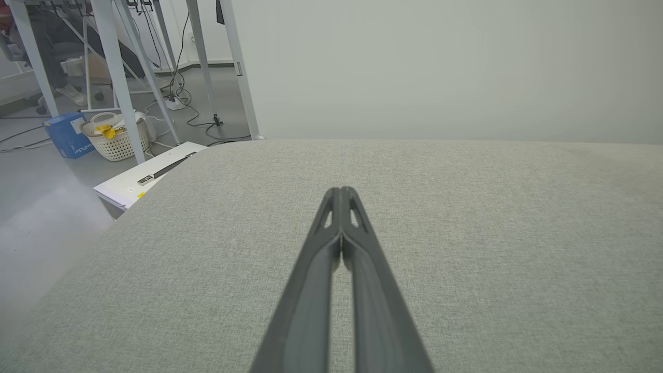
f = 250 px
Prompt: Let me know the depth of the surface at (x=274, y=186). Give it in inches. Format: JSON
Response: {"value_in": 13.3}

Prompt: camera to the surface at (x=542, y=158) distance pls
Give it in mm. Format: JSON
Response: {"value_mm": 358}

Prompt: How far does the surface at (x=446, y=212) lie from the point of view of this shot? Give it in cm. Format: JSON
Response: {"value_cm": 27.8}

